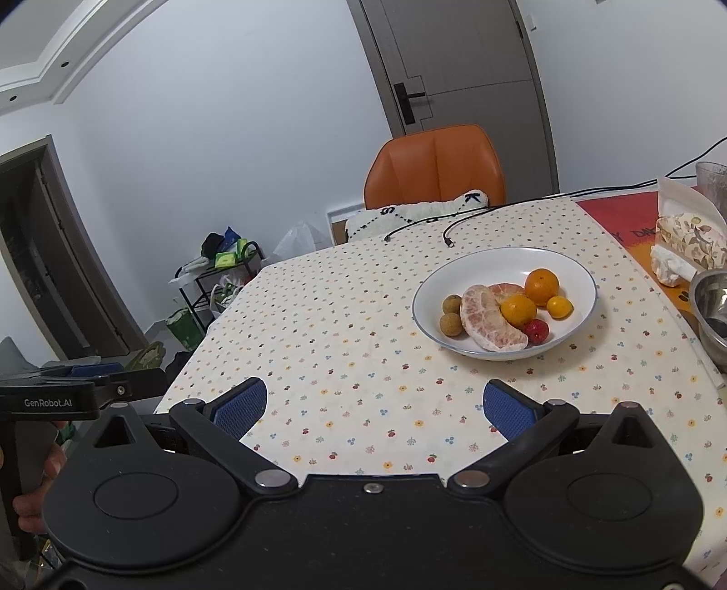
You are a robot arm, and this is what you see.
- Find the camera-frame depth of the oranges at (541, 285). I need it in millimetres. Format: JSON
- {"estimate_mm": 342}
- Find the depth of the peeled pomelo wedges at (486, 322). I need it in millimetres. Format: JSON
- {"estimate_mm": 330}
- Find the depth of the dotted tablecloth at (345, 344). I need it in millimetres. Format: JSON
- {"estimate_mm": 429}
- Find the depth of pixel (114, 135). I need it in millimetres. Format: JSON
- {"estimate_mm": 1722}
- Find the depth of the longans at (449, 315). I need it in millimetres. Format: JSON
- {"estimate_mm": 359}
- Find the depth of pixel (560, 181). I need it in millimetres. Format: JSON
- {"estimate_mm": 1643}
